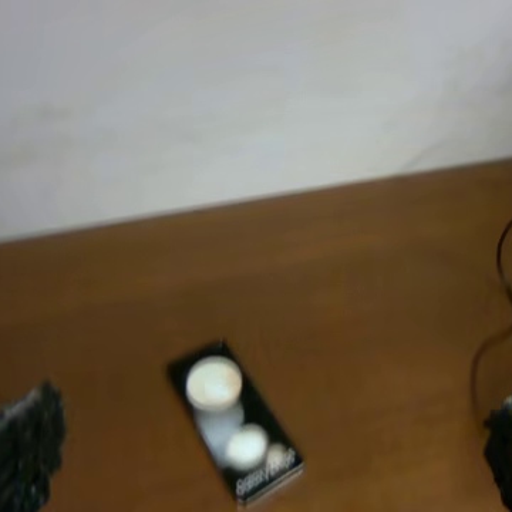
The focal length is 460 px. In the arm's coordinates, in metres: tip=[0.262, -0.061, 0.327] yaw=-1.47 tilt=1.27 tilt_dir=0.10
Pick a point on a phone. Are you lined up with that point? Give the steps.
Phone: pixel (232, 441)
Where the gripper would land, going straight down: below the picture
Error right in the picture ≈ -0.043 m
Error up in the picture ≈ 0.148 m
Picture right, in the arm's axes = (cos(yaw), sin(yaw)) = (cos(-1.47), sin(-1.47)) = (0.101, -0.995)
Picture up, in the arm's axes = (-sin(yaw), cos(yaw)) = (0.995, 0.101)
Move = error right × picture right + error up × picture up = -0.043 × (0.101, -0.995) + 0.148 × (0.995, 0.101) = (0.143, 0.058) m
Goal = tip + move = (0.262, -0.061) + (0.143, 0.058) = (0.405, -0.003) m
Distance to move = √(0.143² + 0.058²) = 0.154 m
Lined up (within 0.02 m)? 0.154 ≥ 0.02, so no
